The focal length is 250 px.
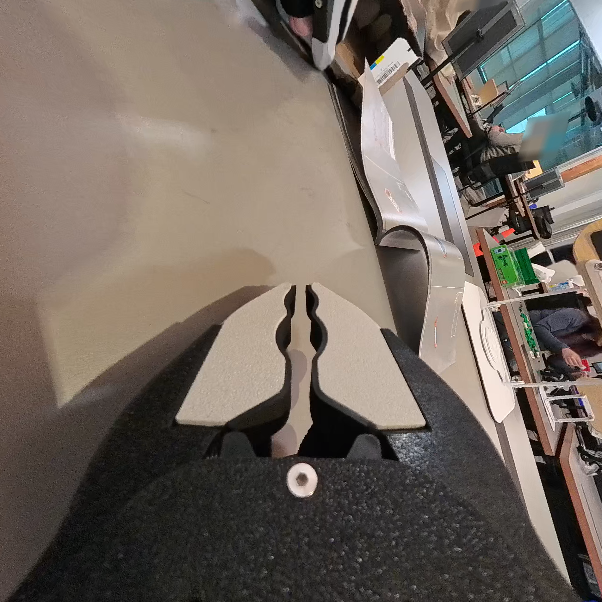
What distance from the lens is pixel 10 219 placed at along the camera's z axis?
90mm

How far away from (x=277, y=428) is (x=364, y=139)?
1.019 ft

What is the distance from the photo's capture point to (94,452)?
0.089 meters

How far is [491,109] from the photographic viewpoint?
4185 millimetres

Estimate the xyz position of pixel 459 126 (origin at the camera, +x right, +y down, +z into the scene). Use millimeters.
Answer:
(1359, -1490, 2183)

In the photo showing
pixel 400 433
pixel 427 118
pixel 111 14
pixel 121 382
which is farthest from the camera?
pixel 427 118

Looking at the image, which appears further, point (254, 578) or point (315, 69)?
point (315, 69)

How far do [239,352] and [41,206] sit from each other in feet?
0.310

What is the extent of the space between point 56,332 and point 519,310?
2149 mm

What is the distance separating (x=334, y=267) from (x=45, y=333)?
17.2cm

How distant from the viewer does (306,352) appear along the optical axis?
0.165 metres

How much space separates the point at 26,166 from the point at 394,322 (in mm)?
262

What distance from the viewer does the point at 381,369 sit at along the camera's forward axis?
0.079m

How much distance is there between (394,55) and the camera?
11.86 inches

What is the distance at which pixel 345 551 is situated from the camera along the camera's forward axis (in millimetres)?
41

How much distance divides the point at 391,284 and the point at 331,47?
232 mm

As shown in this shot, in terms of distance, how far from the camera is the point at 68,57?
11.6 cm

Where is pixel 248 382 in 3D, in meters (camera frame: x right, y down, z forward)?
(-0.015, 0.024, 0.074)

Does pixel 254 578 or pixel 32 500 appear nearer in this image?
pixel 254 578

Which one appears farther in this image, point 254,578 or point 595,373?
point 595,373

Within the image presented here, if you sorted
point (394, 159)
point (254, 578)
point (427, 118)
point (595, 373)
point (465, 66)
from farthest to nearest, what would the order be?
point (595, 373) > point (465, 66) > point (427, 118) > point (394, 159) > point (254, 578)

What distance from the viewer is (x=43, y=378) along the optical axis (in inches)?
3.37

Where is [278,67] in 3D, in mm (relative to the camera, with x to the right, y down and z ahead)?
(-20, -209, 229)
